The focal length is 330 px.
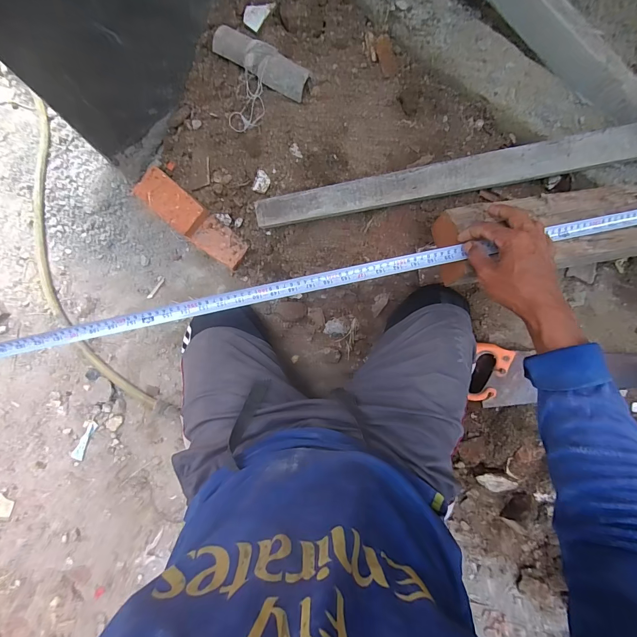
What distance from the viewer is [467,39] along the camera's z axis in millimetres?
649

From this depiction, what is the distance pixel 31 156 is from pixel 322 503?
3.828ft

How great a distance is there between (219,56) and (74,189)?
523 millimetres

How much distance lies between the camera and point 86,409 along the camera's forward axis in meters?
0.820

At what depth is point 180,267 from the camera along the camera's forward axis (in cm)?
84.0

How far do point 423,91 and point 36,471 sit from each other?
3.924 ft

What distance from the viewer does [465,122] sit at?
65.4 centimetres

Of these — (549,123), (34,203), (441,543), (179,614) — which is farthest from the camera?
(34,203)

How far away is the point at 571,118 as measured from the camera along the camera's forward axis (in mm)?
621

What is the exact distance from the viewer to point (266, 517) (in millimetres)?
322

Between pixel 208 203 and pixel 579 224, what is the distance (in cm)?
71.4

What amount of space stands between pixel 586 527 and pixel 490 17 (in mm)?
946

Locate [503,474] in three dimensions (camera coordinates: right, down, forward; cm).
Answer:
(39.3, 33.0, 71.0)

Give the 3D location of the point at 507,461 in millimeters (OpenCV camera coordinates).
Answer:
(397, 301, 703)

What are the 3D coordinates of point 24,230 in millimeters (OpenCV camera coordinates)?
(-775, -232, 881)

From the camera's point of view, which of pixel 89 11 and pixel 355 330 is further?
pixel 355 330

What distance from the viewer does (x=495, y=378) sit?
0.693 metres

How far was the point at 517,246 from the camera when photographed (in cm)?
39.4

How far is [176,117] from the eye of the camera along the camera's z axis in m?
0.725

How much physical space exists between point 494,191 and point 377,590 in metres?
0.666

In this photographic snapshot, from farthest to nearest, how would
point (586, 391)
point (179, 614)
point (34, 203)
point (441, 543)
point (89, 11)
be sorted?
1. point (34, 203)
2. point (89, 11)
3. point (441, 543)
4. point (586, 391)
5. point (179, 614)

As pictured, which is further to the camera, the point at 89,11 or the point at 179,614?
the point at 89,11

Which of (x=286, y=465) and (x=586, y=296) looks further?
(x=586, y=296)
